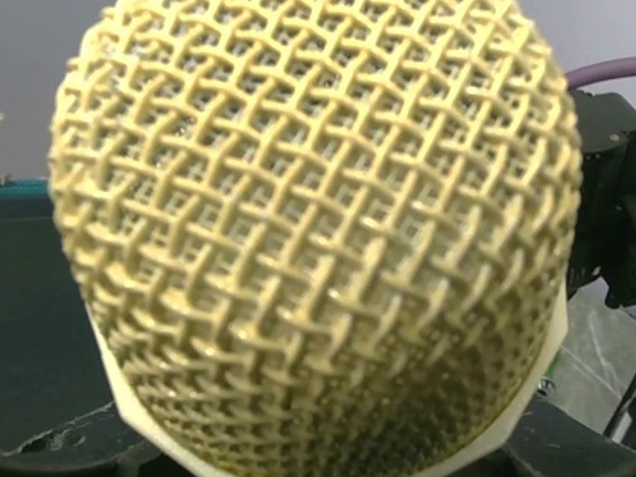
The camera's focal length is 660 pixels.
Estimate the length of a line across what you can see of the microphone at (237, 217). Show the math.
Physical size: about 5.2 cm
Edges: (55, 217), (575, 217)
Size in pixels = 575 - 55 = 520 px
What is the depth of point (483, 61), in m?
0.064
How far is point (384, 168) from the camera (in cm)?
6.0
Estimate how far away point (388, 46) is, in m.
0.063
